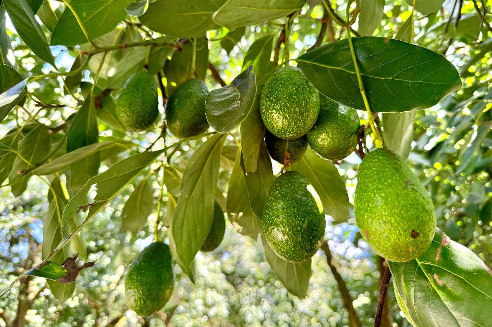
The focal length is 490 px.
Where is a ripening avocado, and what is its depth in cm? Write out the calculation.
Location: (393, 207)
Edges: (374, 149), (411, 260)
Size in the image = √((411 - 374)² + (260 - 149)²) = 117 px
Real size ≈ 9.7 cm
Distance from the camera = focal length × real size / size in the image = 490 × 9.7 / 117 = 40.6 cm
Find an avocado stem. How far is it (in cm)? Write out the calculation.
Location: (364, 98)
Edges: (347, 30), (378, 148)
Size in the image = √((378 - 347)² + (148 - 30)²) = 122 px
Real size ≈ 11.4 cm
Distance from the camera = focal length × real size / size in the image = 490 × 11.4 / 122 = 45.8 cm
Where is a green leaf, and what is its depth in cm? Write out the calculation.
Location: (380, 75)
Edges: (299, 65), (460, 82)
Size in the image = √((460 - 299)² + (82 - 65)²) = 162 px
Real size ≈ 15.4 cm
Distance from the camera = focal length × real size / size in the image = 490 × 15.4 / 162 = 46.6 cm
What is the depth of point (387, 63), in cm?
46.3
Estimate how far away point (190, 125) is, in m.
0.627
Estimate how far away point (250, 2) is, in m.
0.438
